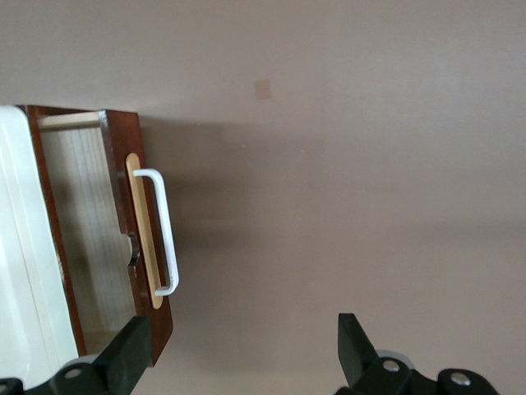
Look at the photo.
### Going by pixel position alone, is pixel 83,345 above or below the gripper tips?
Pixel 83,345 appears below the gripper tips in the frame.

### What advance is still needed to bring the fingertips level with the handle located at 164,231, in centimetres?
Estimated 26.9 centimetres.

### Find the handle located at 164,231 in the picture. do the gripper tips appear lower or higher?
In the picture, the gripper tips appear lower than the handle located at 164,231.

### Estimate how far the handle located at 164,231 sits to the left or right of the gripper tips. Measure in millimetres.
I'd say 123 millimetres to the left.

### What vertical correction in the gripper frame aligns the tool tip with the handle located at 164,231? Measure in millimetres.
It's 33 millimetres down.

